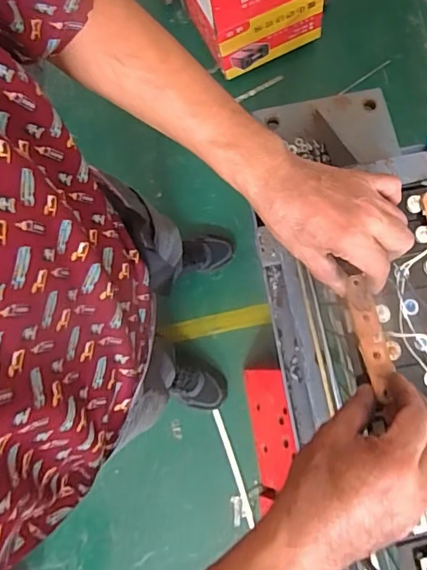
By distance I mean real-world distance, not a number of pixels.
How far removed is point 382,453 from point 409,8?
61.98 inches

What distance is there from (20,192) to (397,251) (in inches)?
11.48

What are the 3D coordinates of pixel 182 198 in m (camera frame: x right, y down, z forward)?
(-0.093, -0.291, 1.476)

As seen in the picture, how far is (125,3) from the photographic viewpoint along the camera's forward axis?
327 mm

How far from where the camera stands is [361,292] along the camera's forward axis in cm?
44.6

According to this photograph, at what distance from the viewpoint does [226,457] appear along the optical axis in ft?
4.726

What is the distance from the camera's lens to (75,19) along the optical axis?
299mm

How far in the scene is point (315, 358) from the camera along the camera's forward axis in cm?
67.0

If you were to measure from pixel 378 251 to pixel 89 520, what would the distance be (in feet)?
4.431

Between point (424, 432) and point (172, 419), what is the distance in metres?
1.141

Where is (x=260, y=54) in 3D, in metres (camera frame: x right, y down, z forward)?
(0.142, -0.723, 1.326)

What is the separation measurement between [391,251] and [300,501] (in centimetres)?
18.9

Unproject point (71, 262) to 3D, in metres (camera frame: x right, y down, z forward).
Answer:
(-0.088, -0.022, 0.323)

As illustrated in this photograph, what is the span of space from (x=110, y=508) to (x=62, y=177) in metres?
1.333

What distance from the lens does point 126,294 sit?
16.36 inches

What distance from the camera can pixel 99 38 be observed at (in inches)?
12.62

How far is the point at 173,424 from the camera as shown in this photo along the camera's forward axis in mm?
1462

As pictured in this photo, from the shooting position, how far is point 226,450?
1.440 metres
